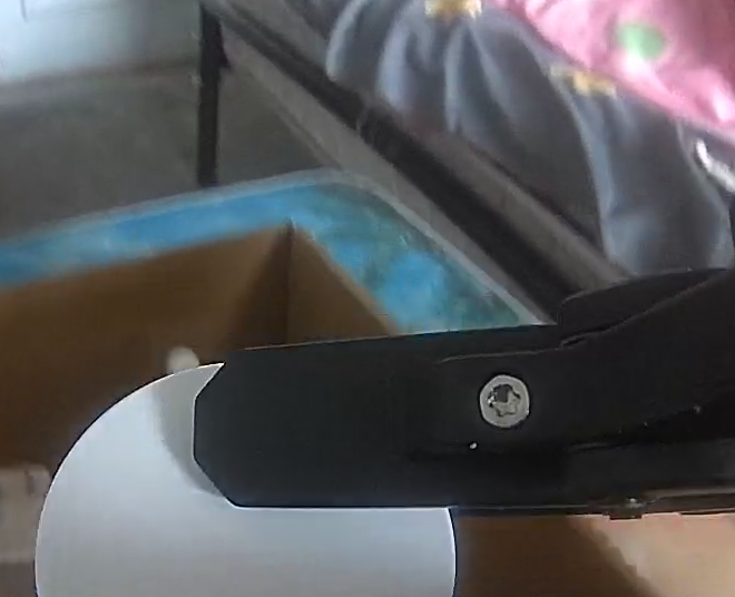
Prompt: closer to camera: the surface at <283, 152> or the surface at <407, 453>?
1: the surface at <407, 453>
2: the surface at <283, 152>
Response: 1

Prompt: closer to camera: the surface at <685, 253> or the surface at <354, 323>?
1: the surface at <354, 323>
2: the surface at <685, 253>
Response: 1

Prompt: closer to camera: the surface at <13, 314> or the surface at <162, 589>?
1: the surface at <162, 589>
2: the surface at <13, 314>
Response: 1

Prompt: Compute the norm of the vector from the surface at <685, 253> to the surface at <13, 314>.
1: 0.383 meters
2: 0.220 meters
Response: 1

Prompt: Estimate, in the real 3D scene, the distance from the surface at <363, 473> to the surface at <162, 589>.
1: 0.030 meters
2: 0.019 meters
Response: 1

